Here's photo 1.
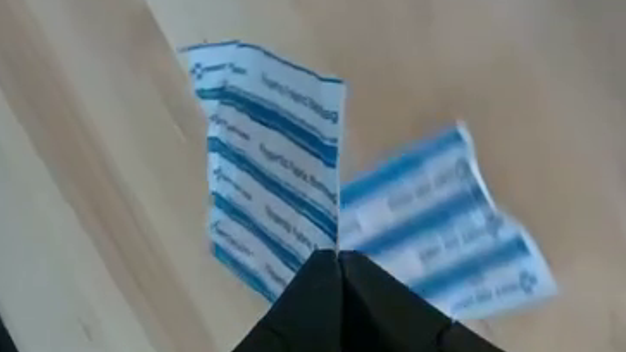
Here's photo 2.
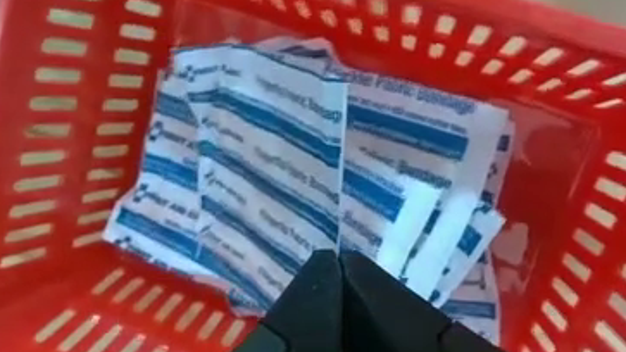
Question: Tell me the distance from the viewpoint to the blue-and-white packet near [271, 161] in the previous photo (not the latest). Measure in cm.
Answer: 14.7 cm

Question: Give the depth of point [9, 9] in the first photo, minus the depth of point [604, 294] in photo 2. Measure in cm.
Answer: 8.4 cm

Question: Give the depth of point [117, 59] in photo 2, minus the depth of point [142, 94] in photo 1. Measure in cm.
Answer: -4.3 cm

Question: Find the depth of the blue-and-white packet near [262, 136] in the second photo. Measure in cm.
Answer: 14.7 cm

